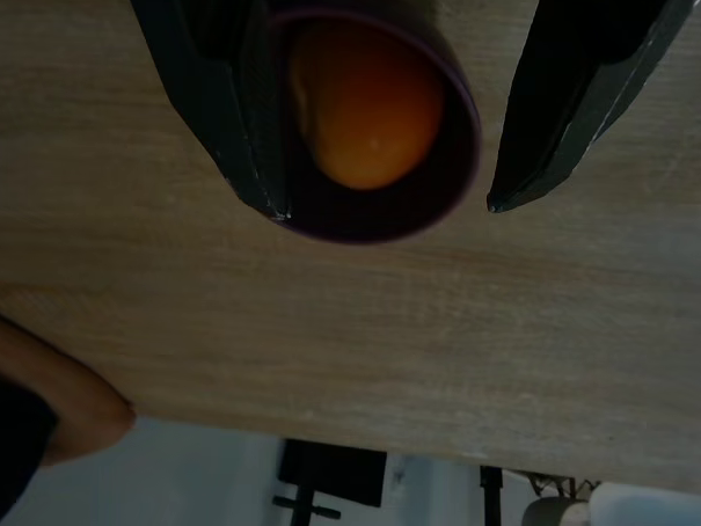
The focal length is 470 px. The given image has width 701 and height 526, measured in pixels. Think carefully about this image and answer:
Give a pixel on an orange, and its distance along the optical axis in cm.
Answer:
(369, 106), 16.0 cm

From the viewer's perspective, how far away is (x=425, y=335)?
1.170 feet

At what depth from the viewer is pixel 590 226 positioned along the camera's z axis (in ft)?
0.852

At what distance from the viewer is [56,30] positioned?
0.212m

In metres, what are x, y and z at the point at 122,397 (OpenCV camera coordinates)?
(-0.244, 0.144, 0.508)

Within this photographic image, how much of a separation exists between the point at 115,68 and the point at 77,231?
0.438 feet

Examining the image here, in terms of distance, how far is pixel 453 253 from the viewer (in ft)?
0.949

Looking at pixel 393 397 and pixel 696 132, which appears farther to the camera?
pixel 393 397

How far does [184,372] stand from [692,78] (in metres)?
0.430

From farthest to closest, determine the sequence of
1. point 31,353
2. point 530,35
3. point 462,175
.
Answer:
point 31,353 > point 462,175 > point 530,35

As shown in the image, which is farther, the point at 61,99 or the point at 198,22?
the point at 61,99

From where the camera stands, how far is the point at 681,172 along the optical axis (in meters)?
0.227

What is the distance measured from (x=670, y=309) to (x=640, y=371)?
7.5 cm

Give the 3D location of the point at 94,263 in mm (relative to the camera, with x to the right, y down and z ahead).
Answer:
(-182, 0, 336)

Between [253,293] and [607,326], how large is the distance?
0.247 metres

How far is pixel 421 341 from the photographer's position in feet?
1.187

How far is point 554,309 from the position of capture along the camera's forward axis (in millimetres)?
317

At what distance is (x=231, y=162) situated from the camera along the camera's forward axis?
81 mm
